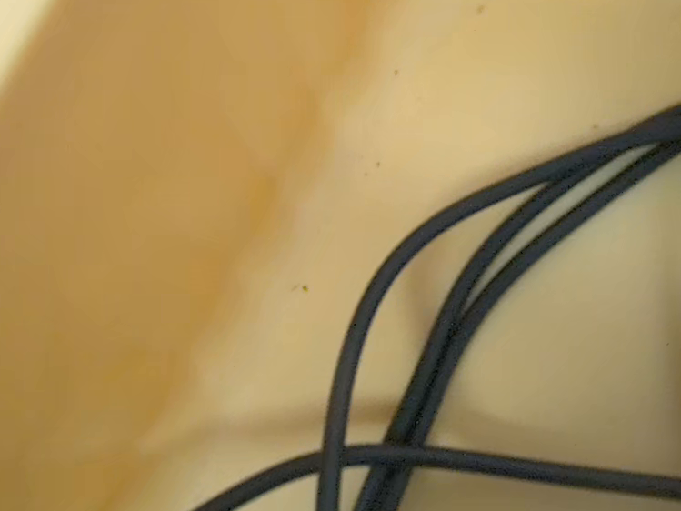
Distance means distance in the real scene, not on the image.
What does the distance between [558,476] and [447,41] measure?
2.73 inches

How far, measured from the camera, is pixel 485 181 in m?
0.103

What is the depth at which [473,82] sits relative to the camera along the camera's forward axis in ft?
0.346

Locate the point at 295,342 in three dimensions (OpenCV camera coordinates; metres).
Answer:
(-0.007, 0.013, 0.102)

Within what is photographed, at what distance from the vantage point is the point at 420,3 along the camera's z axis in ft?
0.346

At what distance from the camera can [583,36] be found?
0.104 meters

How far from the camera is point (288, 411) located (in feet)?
0.330

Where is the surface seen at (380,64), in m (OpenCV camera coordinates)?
(0.007, -0.031, 0.104)

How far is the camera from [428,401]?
0.097m

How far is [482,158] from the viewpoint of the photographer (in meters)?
0.103

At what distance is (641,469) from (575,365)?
17mm

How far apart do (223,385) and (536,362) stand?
0.051 meters

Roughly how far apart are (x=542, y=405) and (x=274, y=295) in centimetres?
4.7

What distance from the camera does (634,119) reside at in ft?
0.332

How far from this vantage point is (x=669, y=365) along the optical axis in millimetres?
97

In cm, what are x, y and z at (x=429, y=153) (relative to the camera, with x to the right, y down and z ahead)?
(1.5, -1.6, 10.4)

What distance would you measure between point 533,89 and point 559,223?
22mm

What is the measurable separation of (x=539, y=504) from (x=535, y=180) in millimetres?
48
